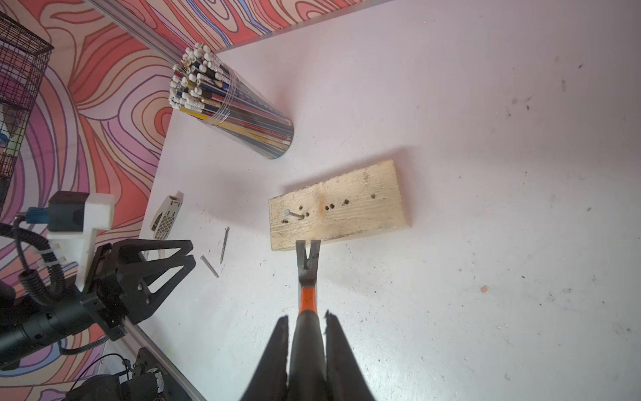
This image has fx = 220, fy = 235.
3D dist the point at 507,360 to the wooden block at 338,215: 22cm.
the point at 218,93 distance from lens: 29cm.
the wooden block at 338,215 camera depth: 31cm.
